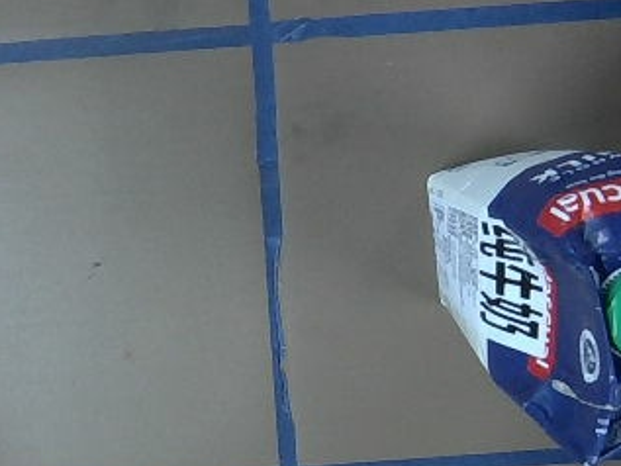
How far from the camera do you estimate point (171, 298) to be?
47.1cm

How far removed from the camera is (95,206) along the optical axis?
0.460 metres

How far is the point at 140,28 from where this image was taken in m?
0.442

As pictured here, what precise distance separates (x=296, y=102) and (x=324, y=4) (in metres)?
0.048

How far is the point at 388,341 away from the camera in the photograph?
0.481m

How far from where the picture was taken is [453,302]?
0.432 metres

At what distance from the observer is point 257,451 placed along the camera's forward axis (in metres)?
0.492

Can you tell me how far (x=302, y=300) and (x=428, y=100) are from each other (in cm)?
11.9

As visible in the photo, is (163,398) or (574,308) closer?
(574,308)

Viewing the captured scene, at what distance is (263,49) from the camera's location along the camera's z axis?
44.7 centimetres

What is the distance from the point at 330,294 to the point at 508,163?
0.415 ft

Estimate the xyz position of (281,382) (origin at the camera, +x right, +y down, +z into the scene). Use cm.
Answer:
(-1.6, 8.0, 48.4)

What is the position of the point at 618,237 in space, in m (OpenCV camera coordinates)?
(0.099, 0.002, 0.296)

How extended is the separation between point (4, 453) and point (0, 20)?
227 millimetres

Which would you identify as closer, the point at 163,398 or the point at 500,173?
the point at 500,173

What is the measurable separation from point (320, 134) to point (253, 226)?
0.188 ft

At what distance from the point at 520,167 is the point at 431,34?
0.363 feet

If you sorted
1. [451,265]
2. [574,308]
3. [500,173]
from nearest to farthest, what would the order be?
[574,308]
[500,173]
[451,265]

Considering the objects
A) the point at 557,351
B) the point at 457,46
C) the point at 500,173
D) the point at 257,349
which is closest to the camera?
the point at 557,351

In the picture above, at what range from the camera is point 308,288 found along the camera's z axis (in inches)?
18.64

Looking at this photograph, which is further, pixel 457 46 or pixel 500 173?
pixel 457 46

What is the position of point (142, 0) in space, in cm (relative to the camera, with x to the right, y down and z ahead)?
(-8.0, -11.0, 44.0)

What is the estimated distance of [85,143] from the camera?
0.453 m
